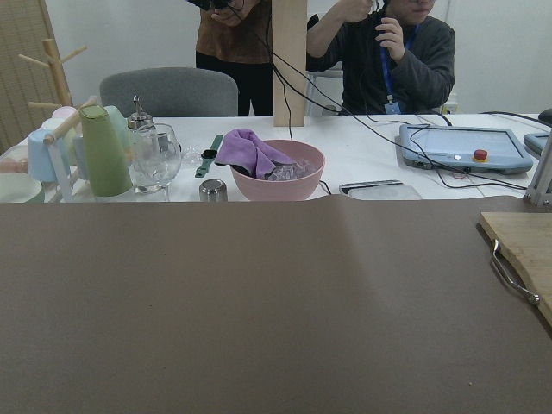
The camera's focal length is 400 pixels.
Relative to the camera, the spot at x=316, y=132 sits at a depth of forty-seven inches.
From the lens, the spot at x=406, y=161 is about forty inches away.
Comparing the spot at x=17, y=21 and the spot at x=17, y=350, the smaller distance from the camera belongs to the spot at x=17, y=350.
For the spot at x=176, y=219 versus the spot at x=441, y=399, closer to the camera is the spot at x=441, y=399.
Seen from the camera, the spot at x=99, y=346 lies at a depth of seventeen inches.
